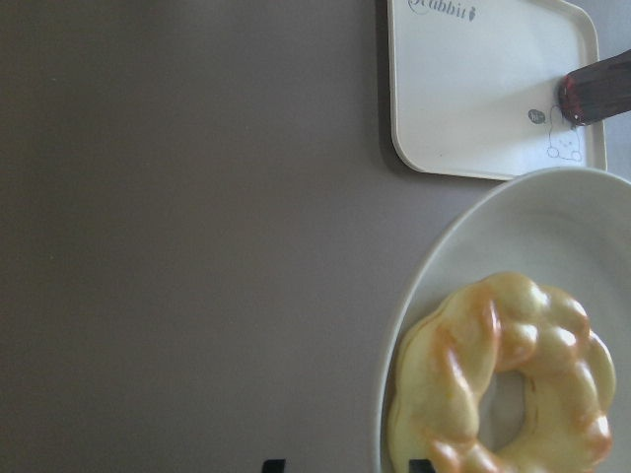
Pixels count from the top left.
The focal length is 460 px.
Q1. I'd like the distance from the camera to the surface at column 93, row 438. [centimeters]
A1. ~28.3 centimeters.

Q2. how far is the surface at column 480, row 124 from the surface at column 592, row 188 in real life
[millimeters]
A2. ~284 millimeters.

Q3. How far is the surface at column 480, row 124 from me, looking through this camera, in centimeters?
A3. ~46.0 centimeters.

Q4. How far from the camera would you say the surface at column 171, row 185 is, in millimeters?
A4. ~318 millimeters.

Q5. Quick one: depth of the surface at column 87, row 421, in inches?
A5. ~11.1 inches.

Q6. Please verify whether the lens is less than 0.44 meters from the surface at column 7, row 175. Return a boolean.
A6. True

